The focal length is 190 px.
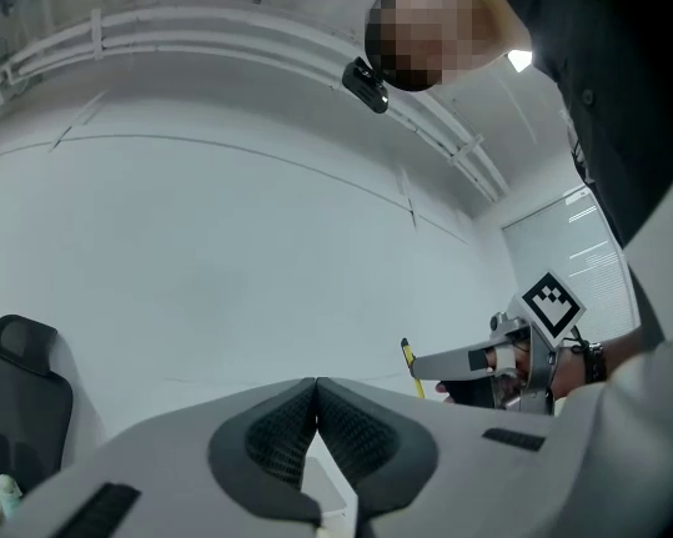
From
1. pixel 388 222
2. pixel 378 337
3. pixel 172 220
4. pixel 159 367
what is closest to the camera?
pixel 159 367

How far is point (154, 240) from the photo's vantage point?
50.8 cm

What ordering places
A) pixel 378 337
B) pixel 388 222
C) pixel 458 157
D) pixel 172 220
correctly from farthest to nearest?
pixel 458 157 → pixel 388 222 → pixel 378 337 → pixel 172 220

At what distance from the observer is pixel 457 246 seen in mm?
1617

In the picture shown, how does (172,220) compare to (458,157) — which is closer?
(172,220)

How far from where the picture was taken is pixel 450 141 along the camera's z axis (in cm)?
133.8

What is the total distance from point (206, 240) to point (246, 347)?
1.409 ft

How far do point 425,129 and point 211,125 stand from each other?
1474mm

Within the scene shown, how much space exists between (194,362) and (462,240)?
7.133ft

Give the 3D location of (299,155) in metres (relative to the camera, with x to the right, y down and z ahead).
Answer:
(-0.205, -0.675, 1.019)

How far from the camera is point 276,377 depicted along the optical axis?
56.6 centimetres

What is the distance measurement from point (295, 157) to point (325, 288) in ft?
2.551

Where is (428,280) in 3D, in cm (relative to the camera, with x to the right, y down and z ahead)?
(61.0, 6.6, 119.7)

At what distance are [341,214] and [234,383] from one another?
0.916 meters

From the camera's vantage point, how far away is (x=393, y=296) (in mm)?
984

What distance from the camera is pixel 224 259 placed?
62.4cm

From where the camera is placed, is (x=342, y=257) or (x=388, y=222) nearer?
(x=342, y=257)

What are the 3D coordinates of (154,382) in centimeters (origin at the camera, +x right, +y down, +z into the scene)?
(-55.9, 34.6, 36.0)

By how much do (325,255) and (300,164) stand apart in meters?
0.573

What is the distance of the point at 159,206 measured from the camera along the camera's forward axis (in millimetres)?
551

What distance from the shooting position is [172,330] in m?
0.454

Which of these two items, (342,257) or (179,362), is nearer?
(179,362)

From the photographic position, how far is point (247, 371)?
0.528m
